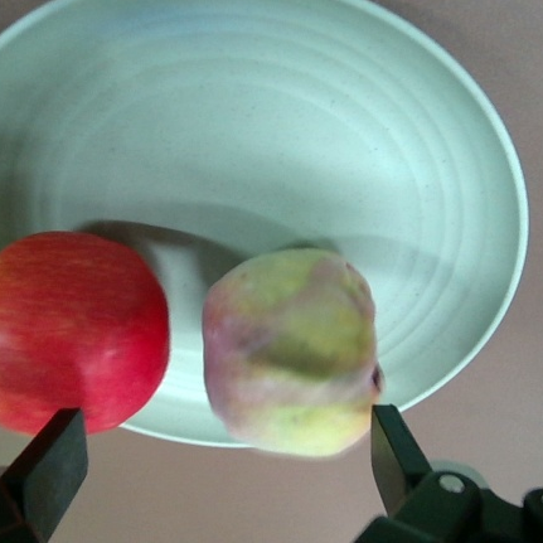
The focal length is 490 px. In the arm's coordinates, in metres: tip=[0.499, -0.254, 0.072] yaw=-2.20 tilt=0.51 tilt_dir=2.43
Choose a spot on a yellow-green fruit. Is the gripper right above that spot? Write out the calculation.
Yellow-green fruit: at (287, 316)
Where the gripper would land: (230, 409)
Gap right in the image ≈ 0.019 m
Gap up in the image ≈ 0.030 m
Image right, in the arm's axes = (cos(yaw), sin(yaw)) = (cos(-2.20), sin(-2.20)) = (-0.589, -0.808)
Image up, in the arm's axes = (-sin(yaw), cos(yaw)) = (0.808, -0.589)
Move = gap right · image right + gap up · image up = 0.019 · (-0.589, -0.808) + 0.030 · (0.808, -0.589) = (0.013, -0.033) m
New position = tip + move = (0.499, -0.254) + (0.013, -0.033) = (0.512, -0.287) m
Length of the move = √(0.013² + (-0.033)²) = 0.035 m
Lined up (within 0.02 m)? 0.035 ≥ 0.02, so no
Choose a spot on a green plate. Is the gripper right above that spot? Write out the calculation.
Green plate: at (205, 115)
Where the gripper would land: (230, 409)
Gap right in the image ≈ -0.010 m
Gap up in the image ≈ 0.082 m
Image right, in the arm's axes = (cos(yaw), sin(yaw)) = (cos(-2.20), sin(-2.20)) = (-0.589, -0.808)
Image up, in the arm's axes = (-sin(yaw), cos(yaw)) = (0.808, -0.589)
Move = gap right · image right + gap up · image up = -0.010 · (-0.589, -0.808) + 0.082 · (0.808, -0.589) = (0.072, -0.040) m
New position = tip + move = (0.499, -0.254) + (0.072, -0.040) = (0.571, -0.294) m
Length of the move = √(0.072² + (-0.040)²) = 0.082 m
Lined up (within 0.02 m)? 0.082 ≥ 0.02, so no
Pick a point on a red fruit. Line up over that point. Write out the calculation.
Red fruit: at (61, 323)
Where the gripper would land: (230, 409)
Gap right in the image ≈ -0.055 m
Gap up in the image ≈ 0.032 m
Image right, in the arm's axes = (cos(yaw), sin(yaw)) = (cos(-2.20), sin(-2.20)) = (-0.589, -0.808)
Image up, in the arm's axes = (-sin(yaw), cos(yaw)) = (0.808, -0.589)
Move = gap right · image right + gap up · image up = -0.055 · (-0.589, -0.808) + 0.032 · (0.808, -0.589) = (0.058, 0.026) m
New position = tip + move = (0.499, -0.254) + (0.058, 0.026) = (0.557, -0.228) m
Length of the move = √(0.058² + 0.026²) = 0.064 m
Lined up before the move (within 0.02 m)? 0.064 ≥ 0.02, so no
